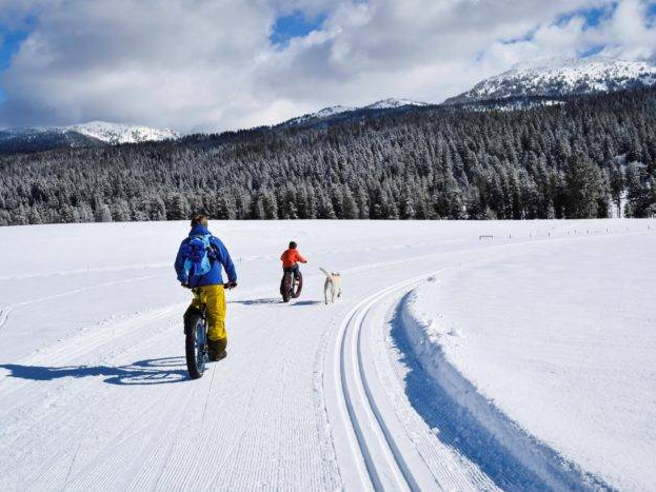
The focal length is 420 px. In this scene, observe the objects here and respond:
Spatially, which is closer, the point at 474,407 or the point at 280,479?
the point at 280,479

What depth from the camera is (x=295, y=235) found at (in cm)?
3782

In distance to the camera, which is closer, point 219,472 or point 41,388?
point 219,472

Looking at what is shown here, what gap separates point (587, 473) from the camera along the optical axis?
2.93m

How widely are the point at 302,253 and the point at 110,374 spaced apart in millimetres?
23738

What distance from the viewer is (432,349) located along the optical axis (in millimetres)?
6224

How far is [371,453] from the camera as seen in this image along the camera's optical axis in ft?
12.0

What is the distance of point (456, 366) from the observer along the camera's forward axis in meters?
5.21

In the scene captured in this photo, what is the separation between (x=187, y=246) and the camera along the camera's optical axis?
236 inches

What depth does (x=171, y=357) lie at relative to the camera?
6828 mm

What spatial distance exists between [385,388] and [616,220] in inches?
2330

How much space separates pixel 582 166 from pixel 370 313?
82315mm

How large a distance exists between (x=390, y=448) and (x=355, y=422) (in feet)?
1.85

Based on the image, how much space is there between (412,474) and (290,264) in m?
9.02

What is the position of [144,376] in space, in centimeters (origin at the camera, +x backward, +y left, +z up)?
(-597, 256, -183)

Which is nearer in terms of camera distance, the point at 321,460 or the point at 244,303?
the point at 321,460

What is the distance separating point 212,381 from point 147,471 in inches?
77.0

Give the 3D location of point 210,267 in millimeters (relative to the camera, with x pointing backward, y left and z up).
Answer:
(-6050, 1673, -304)

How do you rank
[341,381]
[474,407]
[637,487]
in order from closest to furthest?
[637,487] < [474,407] < [341,381]

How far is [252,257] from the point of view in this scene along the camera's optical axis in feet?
92.2

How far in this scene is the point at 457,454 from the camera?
3617 millimetres

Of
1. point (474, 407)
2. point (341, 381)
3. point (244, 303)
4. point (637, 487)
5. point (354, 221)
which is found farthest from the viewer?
point (354, 221)

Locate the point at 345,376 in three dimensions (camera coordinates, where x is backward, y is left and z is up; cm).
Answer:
(-558, -24, -172)
